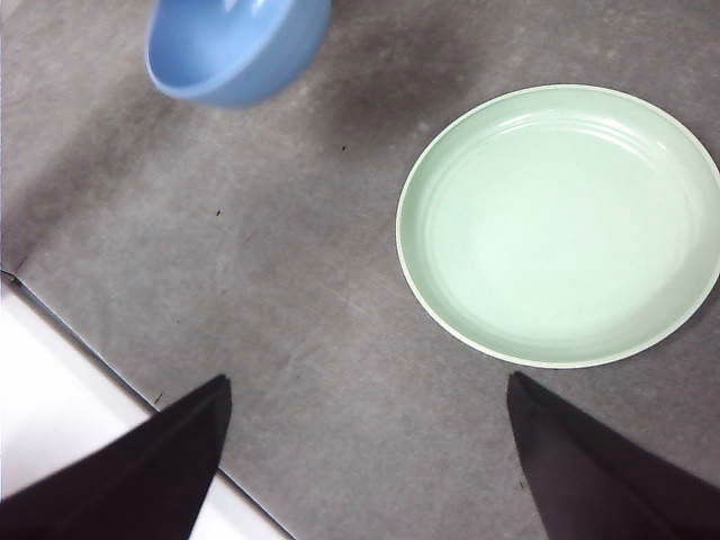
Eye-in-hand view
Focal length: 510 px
Query: Are my fingertips within 540 mm of the blue bowl located at <226, 53>? True or false?
Result: True.
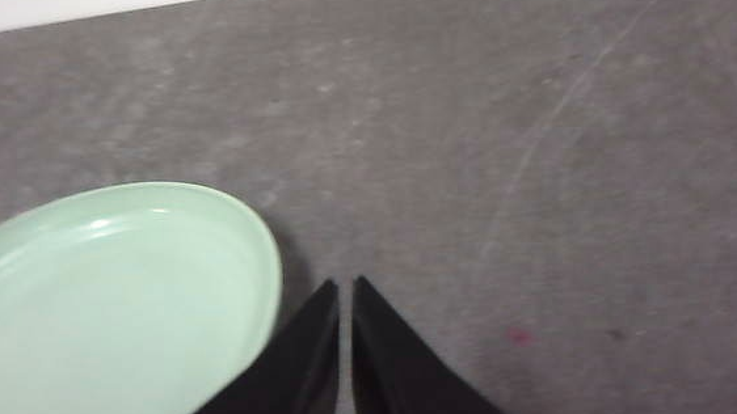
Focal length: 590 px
Query: Are my fingertips within 370 mm of the green plate located at <79, 328>? True or false?
Result: True.
